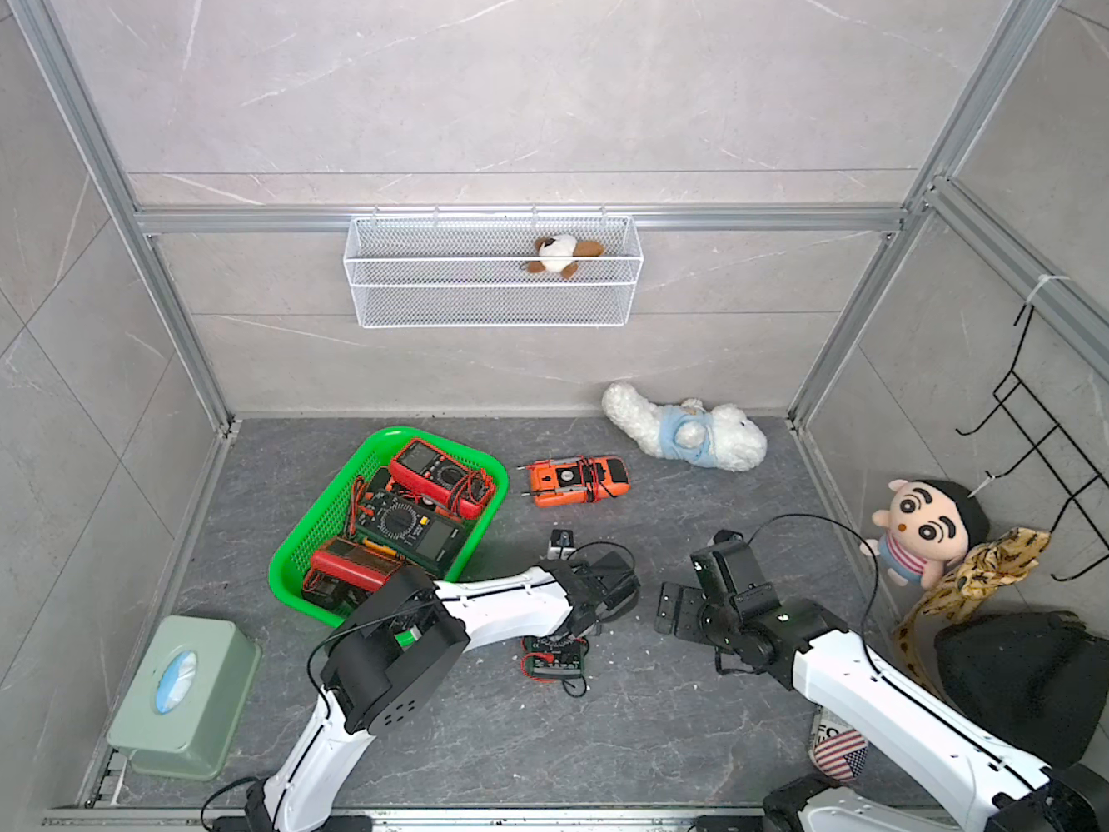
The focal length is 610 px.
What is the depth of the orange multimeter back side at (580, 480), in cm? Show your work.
Opposite edges: (530, 486), (630, 474)
Real size ≈ 18.4 cm
Size in pixels = √((630 - 530)² + (486 - 474)²) = 101 px
Distance from the camera = focal length × real size / size in pixels = 610 × 18.4 / 101 = 111.1 cm
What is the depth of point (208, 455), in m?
1.238
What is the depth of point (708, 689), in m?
0.880
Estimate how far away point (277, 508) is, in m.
1.089
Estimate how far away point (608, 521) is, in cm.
106.8
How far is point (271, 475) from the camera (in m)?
1.138
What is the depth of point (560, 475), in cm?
108.6
